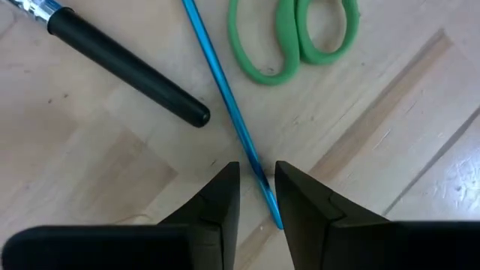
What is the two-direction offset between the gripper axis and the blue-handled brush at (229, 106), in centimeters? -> Left 1.4 cm / up 3.1 cm.
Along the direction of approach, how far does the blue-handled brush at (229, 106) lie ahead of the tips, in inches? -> 0.2 in.
